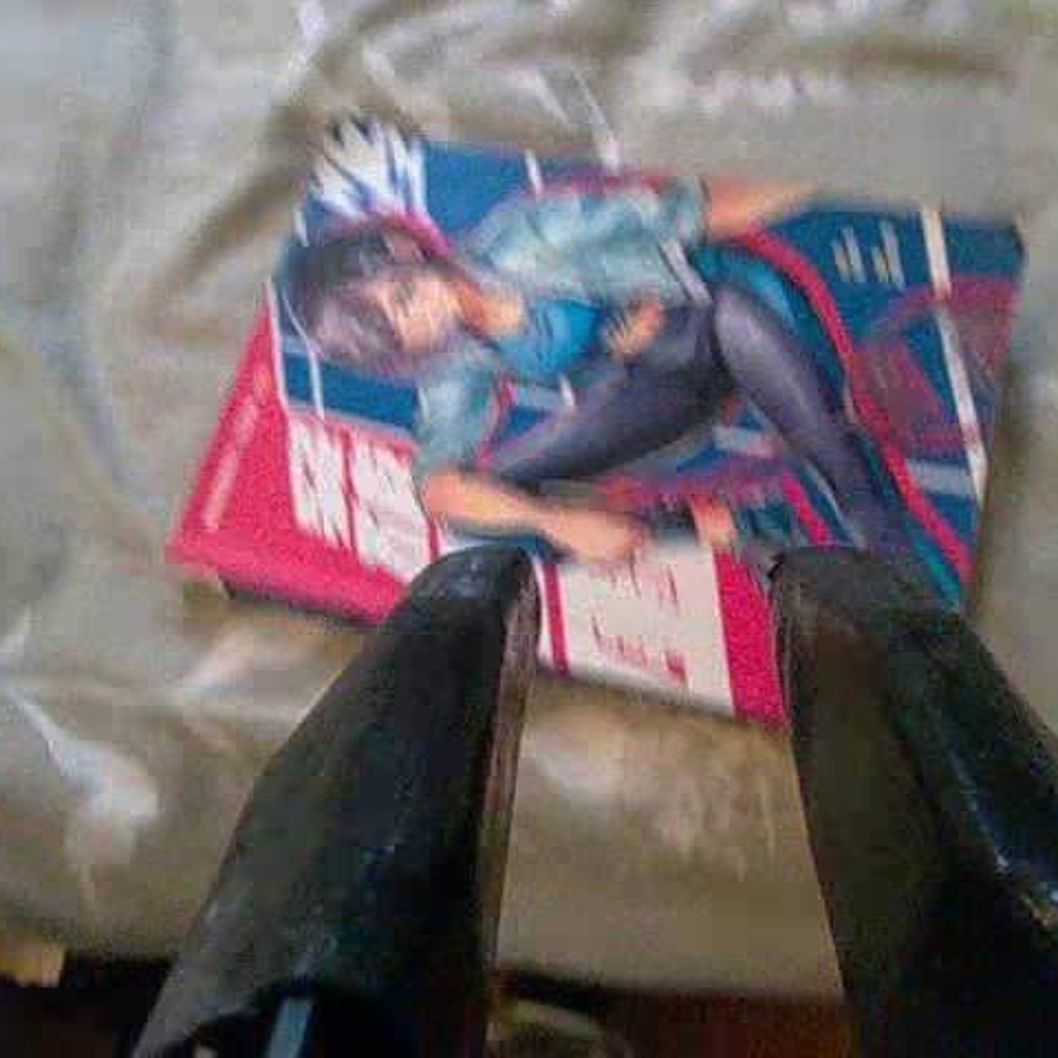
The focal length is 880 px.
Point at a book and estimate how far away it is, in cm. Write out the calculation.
Pixel: (653, 380)
Endpoints: (241, 366), (983, 485)
Apparent span = sqrt((983 - 241)**2 + (485 - 366)**2) = 751 px
True span ~ 20.6 cm
Distance = focal length * true span / apparent span = 880 * 20.6 / 751 = 24.1 cm
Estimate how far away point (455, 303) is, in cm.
25.7
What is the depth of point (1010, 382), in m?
0.256
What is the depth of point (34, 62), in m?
0.292
